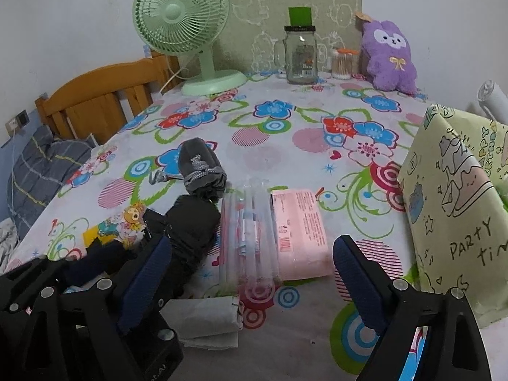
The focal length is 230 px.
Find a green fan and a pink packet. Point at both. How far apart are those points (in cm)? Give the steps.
Green fan: pixel (184, 25), depth ≈ 35.9 cm
Pink packet: pixel (299, 237), depth ≈ 16.6 cm
Gap across the image ≈ 38.6 cm
Depth gap = 35.9 - 16.6 = 19.3 cm
Straight-line distance = √(gap across the image² + depth gap²) = √(38.6² + 19.3²) = 43.2 cm
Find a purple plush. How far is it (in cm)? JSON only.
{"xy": [391, 54], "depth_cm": 39.4}
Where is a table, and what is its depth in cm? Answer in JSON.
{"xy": [290, 153], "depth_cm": 27.1}
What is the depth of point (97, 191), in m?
0.258
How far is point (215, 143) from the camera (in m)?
0.309
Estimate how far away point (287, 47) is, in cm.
43.5
